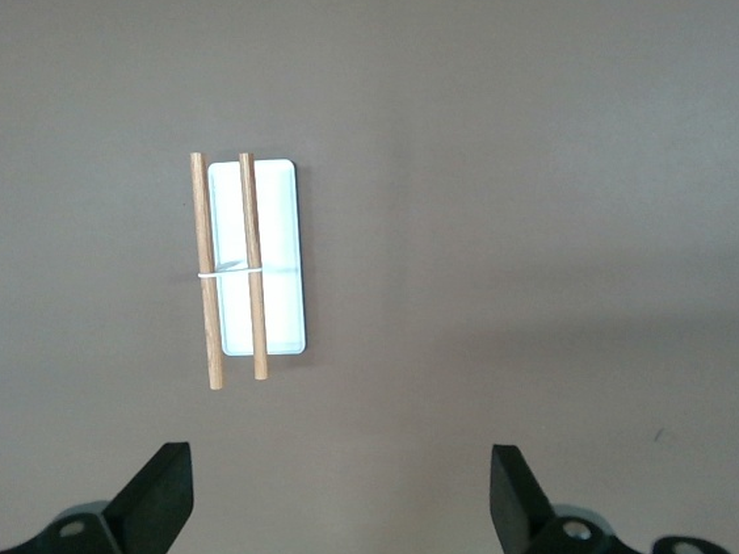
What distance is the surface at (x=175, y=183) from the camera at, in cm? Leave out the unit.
63.4
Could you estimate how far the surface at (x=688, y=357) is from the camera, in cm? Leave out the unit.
62.8
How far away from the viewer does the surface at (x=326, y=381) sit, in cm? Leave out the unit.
65.4
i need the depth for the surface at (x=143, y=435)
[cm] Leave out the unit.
67.5
